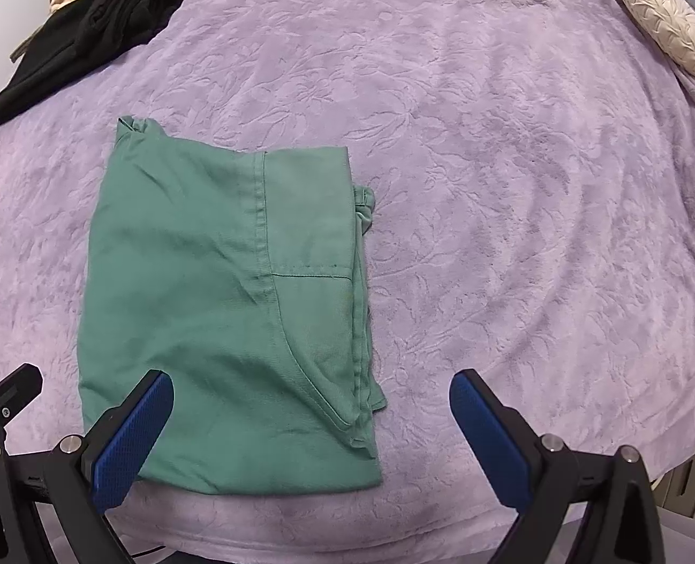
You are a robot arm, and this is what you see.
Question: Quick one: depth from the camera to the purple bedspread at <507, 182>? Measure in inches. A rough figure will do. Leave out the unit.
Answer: 12

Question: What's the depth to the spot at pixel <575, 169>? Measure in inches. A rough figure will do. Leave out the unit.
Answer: 12

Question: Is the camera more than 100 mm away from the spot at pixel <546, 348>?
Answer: yes

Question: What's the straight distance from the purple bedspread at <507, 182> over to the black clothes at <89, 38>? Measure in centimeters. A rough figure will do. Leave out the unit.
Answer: 63

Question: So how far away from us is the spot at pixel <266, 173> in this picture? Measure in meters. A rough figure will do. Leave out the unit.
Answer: 0.28

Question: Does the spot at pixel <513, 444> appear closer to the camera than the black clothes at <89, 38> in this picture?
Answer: yes

